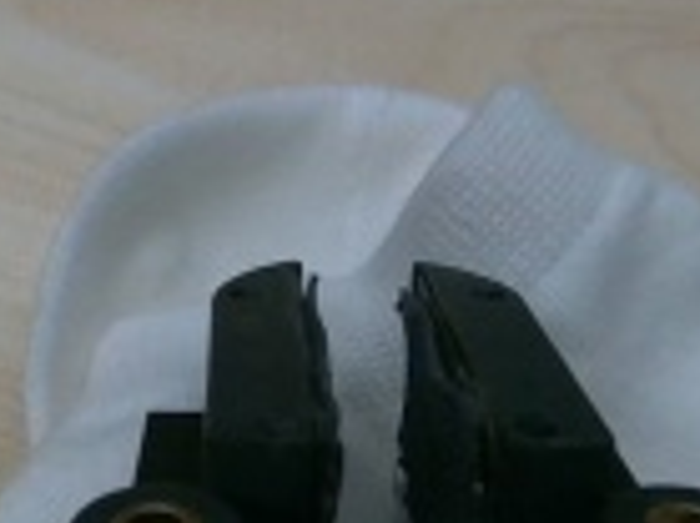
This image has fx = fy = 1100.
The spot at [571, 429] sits 2.9 inches from the camera.
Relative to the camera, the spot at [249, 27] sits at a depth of 6.3 inches.
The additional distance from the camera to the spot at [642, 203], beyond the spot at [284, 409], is 1.3 inches.
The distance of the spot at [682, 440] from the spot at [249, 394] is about 1.8 inches.
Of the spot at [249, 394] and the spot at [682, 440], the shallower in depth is the spot at [249, 394].
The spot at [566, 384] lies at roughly 3.1 inches from the camera.
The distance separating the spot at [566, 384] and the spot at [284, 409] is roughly 0.8 inches.
